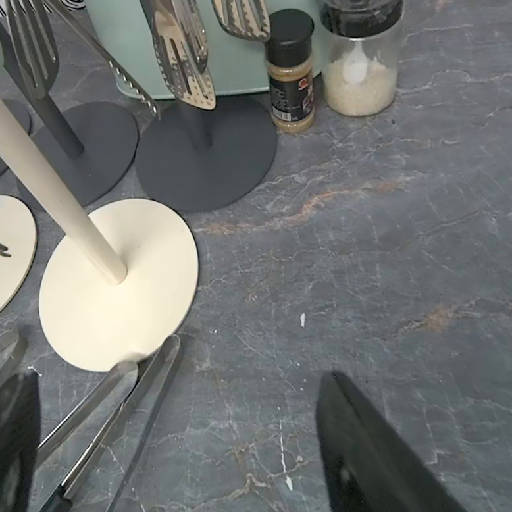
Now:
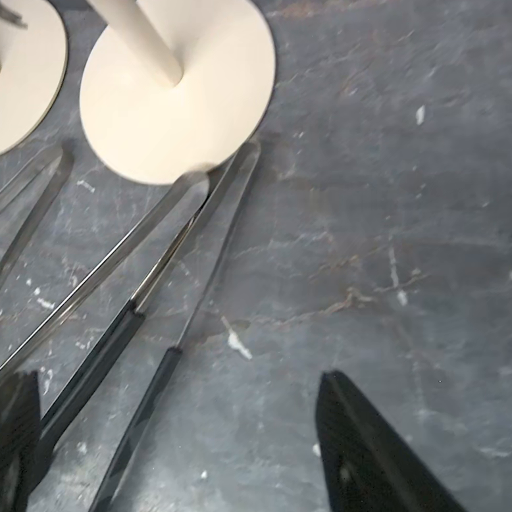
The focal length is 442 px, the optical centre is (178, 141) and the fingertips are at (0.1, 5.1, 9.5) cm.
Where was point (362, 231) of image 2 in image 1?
[259, 420]
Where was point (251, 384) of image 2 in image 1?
out of view
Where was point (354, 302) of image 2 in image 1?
[251, 488]
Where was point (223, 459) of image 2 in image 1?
out of view
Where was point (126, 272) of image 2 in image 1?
[60, 458]
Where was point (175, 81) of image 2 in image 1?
[120, 280]
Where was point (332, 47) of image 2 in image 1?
[240, 260]
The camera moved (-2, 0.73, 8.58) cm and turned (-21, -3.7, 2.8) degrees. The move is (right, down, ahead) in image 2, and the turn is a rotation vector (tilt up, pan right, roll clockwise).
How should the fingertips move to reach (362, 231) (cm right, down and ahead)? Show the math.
In image 1: (259, 420)
Lens distortion: small
Corrected for the turn = (259, 420) rotated by (21, 3.7, -2.8) degrees = (284, 227)
Disparity in x = 284 - 362 = -78 px
Pixels from centre = 284 - 178 = 106 px
Depth = (focal length * move right - pixels from centre * move ahead) / disparity = (442 * (-2) - 106 * 8.58) / (-78) = (-884 - 909.48) / (-78) = -1793.48 / (-78) = 23.0 cm
Right of the camera ≈ 9.6 cm
Down from the camera ≈ 4.4 cm
Offset = (right, down, depth) - fingertips = (9.6, 4.4, 23.0) - (0.1, 5.1, 9.5) = (9.5, -0.7, 13.5) cm
Would closing now pinch that exact spot? no
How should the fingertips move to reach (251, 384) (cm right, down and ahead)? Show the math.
In image 1: out of view, so can't triangulate
Depth ≈ 22.6 cm
Right of the camera ≈ 3.8 cm
Down from the camera ≈ 11.6 cm
Offset = (right, down, depth) - fingertips = (3.8, 11.6, 22.6) - (0.1, 5.1, 9.5) = (3.7, 6.5, 13.1) cm
Would closing now pinch that exact spot? no
